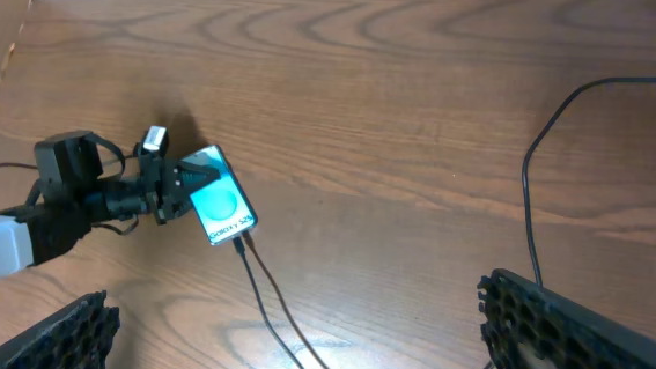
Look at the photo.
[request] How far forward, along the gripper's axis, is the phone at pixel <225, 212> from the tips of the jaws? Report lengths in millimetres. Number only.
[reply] 384
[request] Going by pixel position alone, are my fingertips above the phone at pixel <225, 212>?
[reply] No
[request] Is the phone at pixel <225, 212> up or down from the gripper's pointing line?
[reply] down
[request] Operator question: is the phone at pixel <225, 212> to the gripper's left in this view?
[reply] Yes
